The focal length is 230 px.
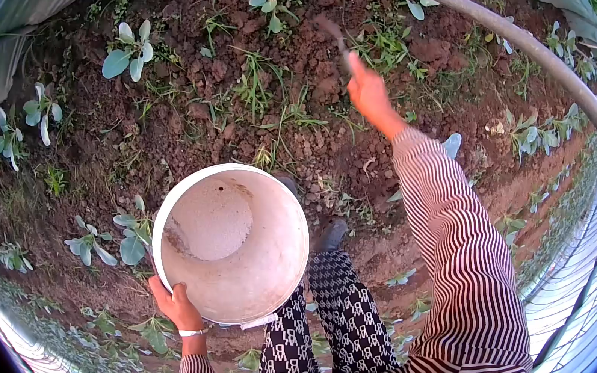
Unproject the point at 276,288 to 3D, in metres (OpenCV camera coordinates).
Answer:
(-0.050, 0.227, 0.474)

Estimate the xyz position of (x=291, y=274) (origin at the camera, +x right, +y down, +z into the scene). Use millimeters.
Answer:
(-16, 195, 481)

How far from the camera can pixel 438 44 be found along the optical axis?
1.788 feet

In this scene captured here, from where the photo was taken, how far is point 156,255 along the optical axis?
0.310 m

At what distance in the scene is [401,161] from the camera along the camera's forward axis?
365 millimetres

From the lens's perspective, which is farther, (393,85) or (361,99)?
(393,85)

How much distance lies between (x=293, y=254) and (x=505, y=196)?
4.540 ft

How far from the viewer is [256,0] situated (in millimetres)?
375

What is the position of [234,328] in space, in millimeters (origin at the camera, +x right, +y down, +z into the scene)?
(-408, 910, 1223)

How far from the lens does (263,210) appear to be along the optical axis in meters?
0.588

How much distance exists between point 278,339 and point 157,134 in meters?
0.656

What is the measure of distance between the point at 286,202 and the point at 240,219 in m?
0.239

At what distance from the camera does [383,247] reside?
100.7 cm

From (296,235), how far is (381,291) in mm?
1099

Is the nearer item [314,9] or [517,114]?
[314,9]

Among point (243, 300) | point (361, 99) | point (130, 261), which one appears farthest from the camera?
point (130, 261)

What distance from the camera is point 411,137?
351mm

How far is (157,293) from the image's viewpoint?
31.0cm

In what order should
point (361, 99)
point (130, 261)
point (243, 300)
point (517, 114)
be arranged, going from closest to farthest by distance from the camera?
1. point (361, 99)
2. point (243, 300)
3. point (130, 261)
4. point (517, 114)

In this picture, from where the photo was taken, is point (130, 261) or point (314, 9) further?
point (130, 261)

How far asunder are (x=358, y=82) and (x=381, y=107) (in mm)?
68

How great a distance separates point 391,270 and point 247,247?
0.780 meters

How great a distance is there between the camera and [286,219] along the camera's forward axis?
1.695 ft
